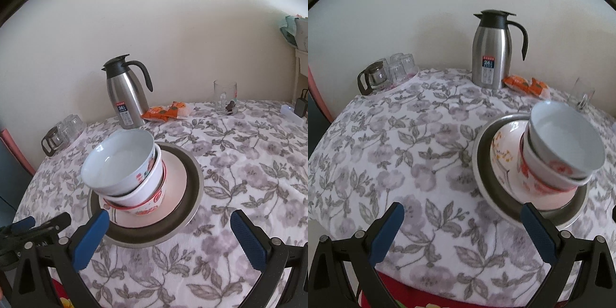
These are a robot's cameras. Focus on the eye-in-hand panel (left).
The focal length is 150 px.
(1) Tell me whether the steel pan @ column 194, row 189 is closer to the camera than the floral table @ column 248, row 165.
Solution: yes
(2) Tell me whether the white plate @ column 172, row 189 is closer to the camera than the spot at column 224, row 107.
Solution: yes
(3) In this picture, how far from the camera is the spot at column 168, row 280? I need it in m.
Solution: Approximately 0.174 m.
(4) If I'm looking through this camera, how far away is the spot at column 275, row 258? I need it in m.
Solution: The depth is 0.038 m.
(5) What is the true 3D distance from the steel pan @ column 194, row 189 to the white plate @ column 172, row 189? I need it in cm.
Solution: Roughly 3.7 cm.
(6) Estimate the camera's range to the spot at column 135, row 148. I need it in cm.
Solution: 23.0 cm from the camera.
